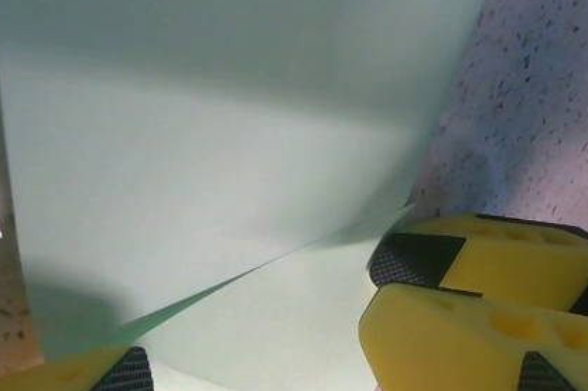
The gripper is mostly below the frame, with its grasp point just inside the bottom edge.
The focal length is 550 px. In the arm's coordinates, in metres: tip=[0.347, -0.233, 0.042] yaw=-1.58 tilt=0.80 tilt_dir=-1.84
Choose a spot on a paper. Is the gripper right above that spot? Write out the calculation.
Paper: at (233, 13)
Spot straight below the gripper: (227, 275)
Offset right in the picture ≈ 0.009 m
Offset up in the picture ≈ 0.053 m
Picture right, in the arm's axes = (cos(yaw), sin(yaw)) = (cos(-1.58), sin(-1.58)) = (-0.009, -1.000)
Picture up, in the arm's axes = (-sin(yaw), cos(yaw)) = (1.000, -0.009)
Move = offset right × picture right + offset up × picture up = 0.009 × (-0.009, -1.000) + 0.053 × (1.000, -0.009) = (0.053, -0.009) m
Goal = tip + move = (0.347, -0.233) + (0.053, -0.009) = (0.400, -0.242) m
Distance to move = √(0.053² + (-0.009)²) = 0.054 m
Lined up (within 0.02 m)? 0.054 ≥ 0.02, so no
